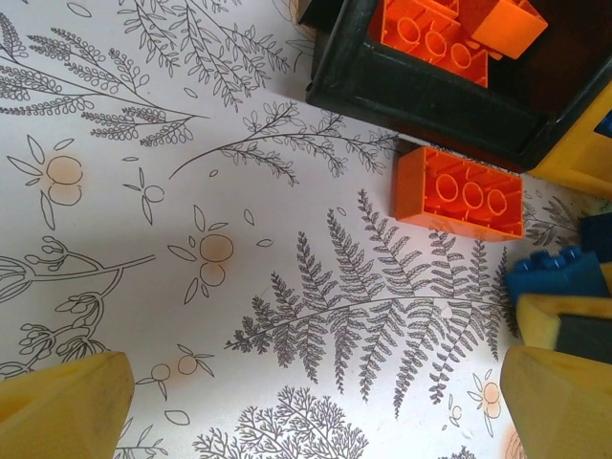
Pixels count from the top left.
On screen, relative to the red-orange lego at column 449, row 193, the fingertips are lower.
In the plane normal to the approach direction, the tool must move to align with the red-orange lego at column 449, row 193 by 63 mm to the right and 12 mm up.
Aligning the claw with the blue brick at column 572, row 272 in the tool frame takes 126 mm to the right and 25 mm down.
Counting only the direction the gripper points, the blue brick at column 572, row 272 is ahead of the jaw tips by 84 mm.
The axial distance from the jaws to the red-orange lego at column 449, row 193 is 93 mm.
